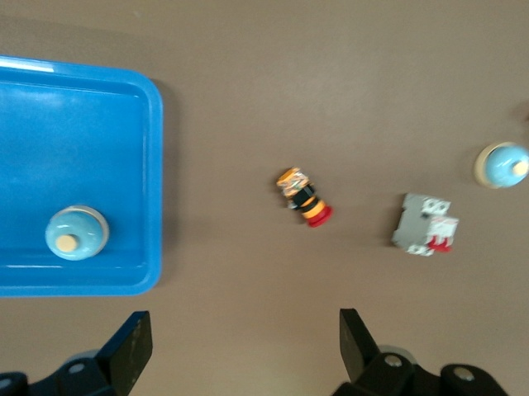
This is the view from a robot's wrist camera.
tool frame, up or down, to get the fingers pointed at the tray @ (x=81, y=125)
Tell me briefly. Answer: It's up in the gripper's frame.
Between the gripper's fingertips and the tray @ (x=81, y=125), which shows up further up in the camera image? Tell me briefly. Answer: The tray @ (x=81, y=125) is further up in the camera image.
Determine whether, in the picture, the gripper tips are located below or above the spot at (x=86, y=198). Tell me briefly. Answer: The gripper tips appear below the spot at (x=86, y=198) in the picture.
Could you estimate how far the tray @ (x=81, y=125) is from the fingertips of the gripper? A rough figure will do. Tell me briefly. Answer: Roughly 32 cm.
